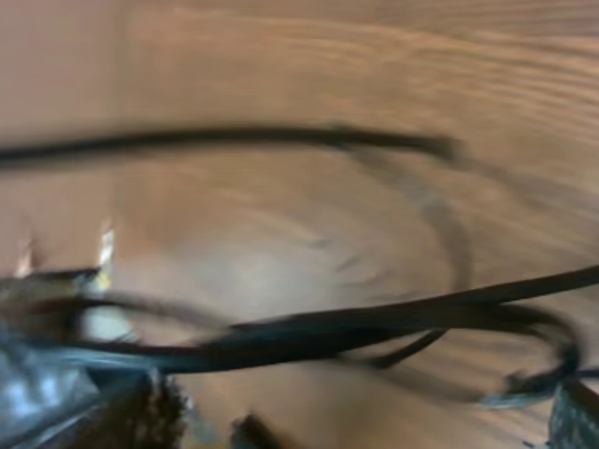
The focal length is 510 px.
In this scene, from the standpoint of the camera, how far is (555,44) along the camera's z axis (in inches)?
9.69

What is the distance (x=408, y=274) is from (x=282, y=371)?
17.7 cm

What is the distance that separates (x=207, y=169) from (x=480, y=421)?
1.218ft

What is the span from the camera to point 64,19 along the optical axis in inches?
26.78

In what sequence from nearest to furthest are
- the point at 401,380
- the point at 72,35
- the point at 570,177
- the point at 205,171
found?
1. the point at 570,177
2. the point at 401,380
3. the point at 205,171
4. the point at 72,35

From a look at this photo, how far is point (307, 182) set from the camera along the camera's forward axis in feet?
1.363

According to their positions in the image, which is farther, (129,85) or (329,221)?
(129,85)

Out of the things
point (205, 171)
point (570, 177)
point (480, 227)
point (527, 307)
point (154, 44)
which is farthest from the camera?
point (154, 44)

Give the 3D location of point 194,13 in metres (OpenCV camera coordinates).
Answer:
(-0.110, -0.226, 0.558)

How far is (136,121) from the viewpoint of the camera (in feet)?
2.282

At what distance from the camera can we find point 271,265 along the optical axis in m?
0.461

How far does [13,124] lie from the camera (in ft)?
2.258

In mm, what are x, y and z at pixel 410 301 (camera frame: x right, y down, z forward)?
(75, 51, 334)

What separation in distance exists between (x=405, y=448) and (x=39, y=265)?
60.4 cm

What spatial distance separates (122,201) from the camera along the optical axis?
74.8 centimetres

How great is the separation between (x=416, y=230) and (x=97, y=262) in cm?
60.6

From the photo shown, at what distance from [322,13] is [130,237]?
0.451m

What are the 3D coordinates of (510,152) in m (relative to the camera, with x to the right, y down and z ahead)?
(0.118, -0.040, 0.270)

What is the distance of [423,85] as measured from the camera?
0.318m

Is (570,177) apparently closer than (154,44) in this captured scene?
Yes

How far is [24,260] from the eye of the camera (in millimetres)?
744

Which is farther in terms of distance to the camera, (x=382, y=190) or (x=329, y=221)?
(x=329, y=221)

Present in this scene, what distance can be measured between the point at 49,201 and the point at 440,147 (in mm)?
603
